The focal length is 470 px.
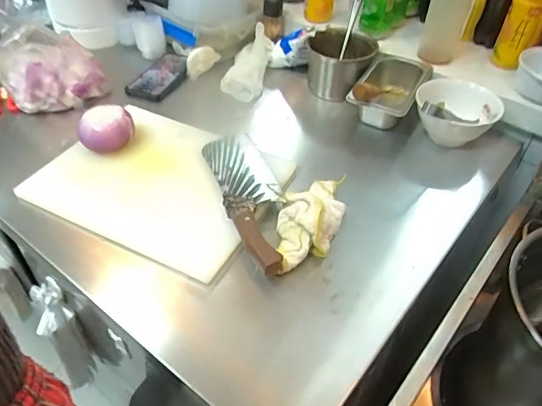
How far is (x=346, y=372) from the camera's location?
0.513m

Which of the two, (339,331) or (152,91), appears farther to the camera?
(152,91)

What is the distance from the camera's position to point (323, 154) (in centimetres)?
86.8

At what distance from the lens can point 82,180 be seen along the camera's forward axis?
722 mm

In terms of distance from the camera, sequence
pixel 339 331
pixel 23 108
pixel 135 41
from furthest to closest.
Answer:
1. pixel 135 41
2. pixel 23 108
3. pixel 339 331

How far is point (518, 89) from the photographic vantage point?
2.621 ft

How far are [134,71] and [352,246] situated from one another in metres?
0.652

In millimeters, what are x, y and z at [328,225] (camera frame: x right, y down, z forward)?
(80, 31, 646)

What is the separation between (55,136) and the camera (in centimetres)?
88.3

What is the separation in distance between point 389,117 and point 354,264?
309 mm

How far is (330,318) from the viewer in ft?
1.851

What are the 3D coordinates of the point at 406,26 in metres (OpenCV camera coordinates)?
(0.278, -0.362, 0.956)

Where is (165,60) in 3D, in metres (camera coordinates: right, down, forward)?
(-0.228, -0.307, 1.001)

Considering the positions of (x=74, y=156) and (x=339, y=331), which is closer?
(x=339, y=331)

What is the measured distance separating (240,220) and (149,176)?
0.197 meters

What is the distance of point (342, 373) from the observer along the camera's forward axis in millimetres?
513

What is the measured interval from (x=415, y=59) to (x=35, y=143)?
741mm

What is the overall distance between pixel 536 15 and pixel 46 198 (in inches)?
33.85

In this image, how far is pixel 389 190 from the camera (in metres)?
0.729

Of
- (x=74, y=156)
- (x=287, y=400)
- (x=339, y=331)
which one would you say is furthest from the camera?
(x=74, y=156)

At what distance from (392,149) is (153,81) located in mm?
498

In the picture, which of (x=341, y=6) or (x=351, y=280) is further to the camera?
(x=341, y=6)

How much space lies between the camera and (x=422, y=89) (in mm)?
830
